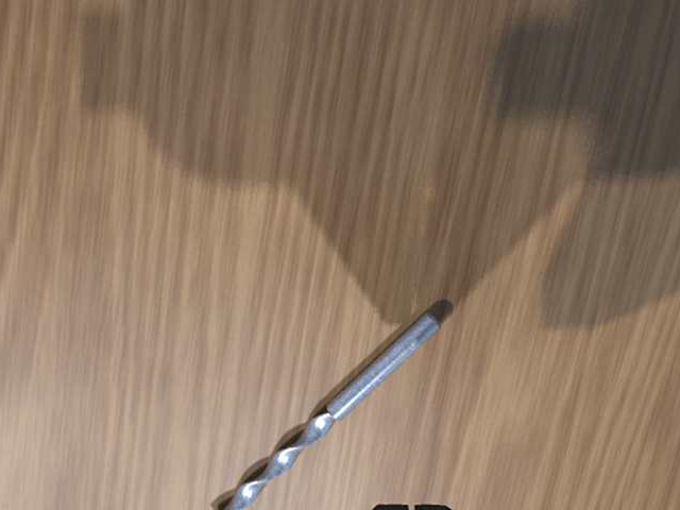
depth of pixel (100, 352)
14.0 cm
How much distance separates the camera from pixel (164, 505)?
14.8 cm
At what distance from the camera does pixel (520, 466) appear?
14.7 cm
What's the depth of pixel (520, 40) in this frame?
12.9 cm
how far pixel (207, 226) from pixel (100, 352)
3.6 cm
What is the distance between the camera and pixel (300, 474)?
14.6 cm
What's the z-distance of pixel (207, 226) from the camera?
13.5 cm
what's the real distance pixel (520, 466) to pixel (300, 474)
4.9 cm
